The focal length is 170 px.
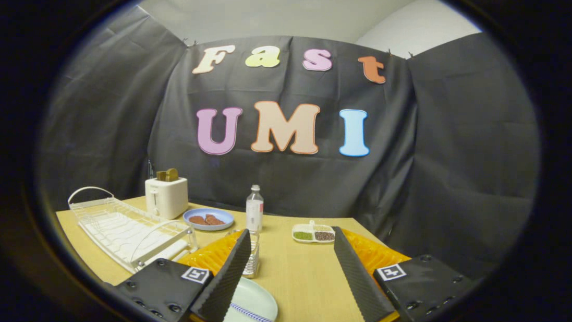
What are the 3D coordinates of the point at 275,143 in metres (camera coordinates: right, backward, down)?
(-0.061, -0.931, -0.108)

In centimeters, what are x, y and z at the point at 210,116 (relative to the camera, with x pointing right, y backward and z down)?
(-47.4, -95.9, -32.0)

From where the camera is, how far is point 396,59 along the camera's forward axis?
2.943ft

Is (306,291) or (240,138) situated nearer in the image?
(306,291)

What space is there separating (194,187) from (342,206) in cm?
90.0

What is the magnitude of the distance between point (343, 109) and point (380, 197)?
0.61 metres

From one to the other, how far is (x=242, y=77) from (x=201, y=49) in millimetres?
600

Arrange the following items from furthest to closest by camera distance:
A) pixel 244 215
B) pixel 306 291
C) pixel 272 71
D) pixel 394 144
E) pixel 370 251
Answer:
pixel 272 71
pixel 394 144
pixel 244 215
pixel 306 291
pixel 370 251

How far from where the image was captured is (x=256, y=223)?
55.6cm

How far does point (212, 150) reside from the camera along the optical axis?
96.2cm

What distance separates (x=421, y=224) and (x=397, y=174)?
1.227 ft

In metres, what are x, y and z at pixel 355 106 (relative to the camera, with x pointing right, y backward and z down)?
(0.411, -0.911, -0.375)

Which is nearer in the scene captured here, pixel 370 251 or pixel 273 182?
pixel 370 251

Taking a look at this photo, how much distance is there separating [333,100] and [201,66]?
38.99 inches

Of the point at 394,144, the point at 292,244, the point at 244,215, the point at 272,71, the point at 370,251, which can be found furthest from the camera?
the point at 272,71

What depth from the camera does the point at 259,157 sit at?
36.89 inches

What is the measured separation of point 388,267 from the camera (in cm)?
6.0

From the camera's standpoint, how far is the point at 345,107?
36.11 inches

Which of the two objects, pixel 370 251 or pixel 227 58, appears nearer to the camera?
pixel 370 251

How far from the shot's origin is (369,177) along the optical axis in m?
0.83

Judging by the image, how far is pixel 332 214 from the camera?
845 mm

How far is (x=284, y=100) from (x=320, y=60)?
1.447ft

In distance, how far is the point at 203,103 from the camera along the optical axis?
95.6 centimetres
